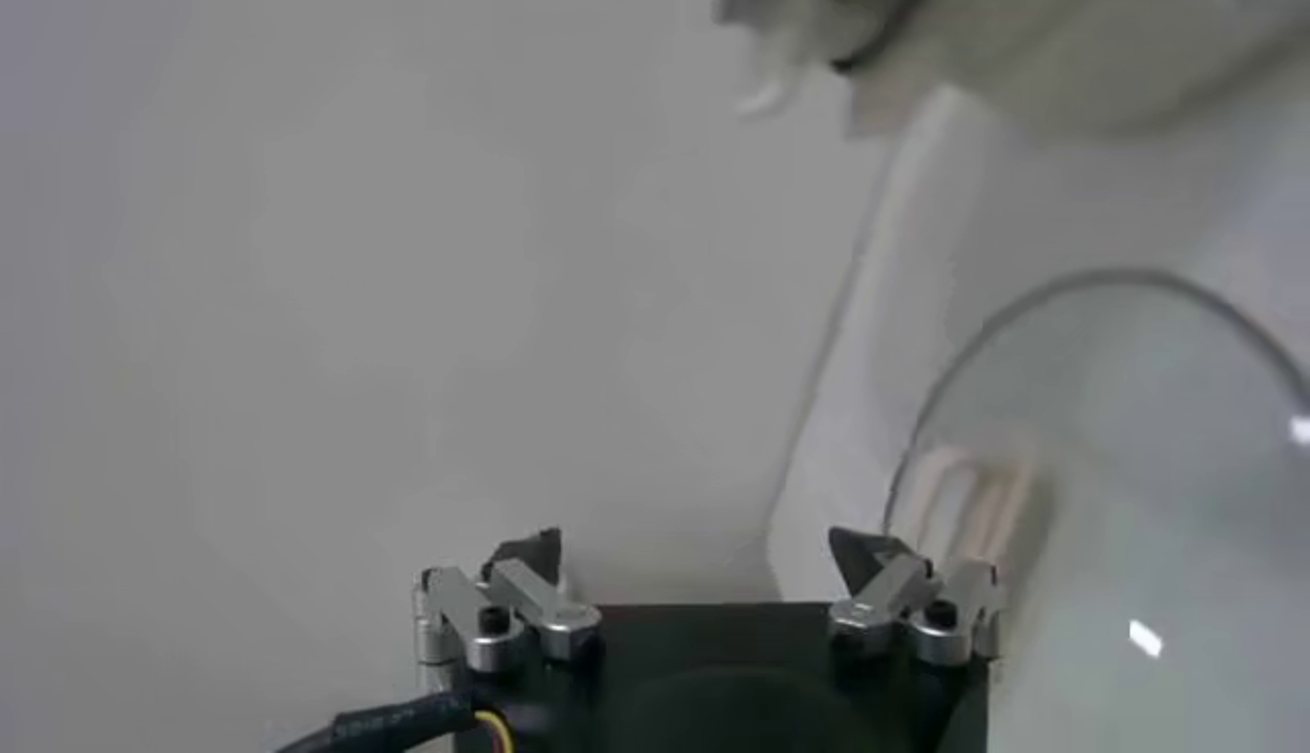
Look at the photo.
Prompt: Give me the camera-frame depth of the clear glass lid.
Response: About 11.0 inches.

